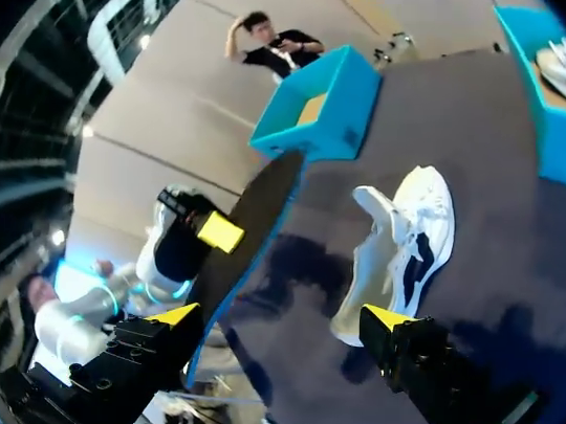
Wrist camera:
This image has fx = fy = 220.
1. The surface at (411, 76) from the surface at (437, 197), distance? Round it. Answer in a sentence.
From the surface at (411, 76) to the surface at (437, 197) it is 39 cm.
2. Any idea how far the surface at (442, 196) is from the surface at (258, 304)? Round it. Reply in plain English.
Straight-line distance, the surface at (442, 196) to the surface at (258, 304): 52 cm.
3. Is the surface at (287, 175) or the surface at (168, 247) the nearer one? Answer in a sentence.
Of the surface at (287, 175) and the surface at (168, 247), nearest the camera position is the surface at (287, 175).
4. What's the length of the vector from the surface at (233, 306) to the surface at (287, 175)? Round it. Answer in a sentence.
The direct distance between the surface at (233, 306) and the surface at (287, 175) works out to 64 cm.
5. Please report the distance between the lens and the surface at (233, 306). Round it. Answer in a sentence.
In this image, the depth of the surface at (233, 306) is roughly 69 cm.
